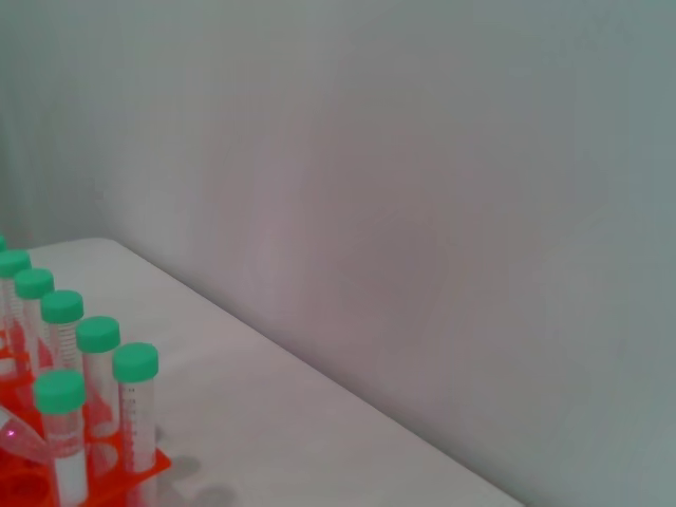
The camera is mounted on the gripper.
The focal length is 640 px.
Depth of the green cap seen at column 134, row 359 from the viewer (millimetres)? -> 389
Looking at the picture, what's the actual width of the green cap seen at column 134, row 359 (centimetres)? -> 2.5
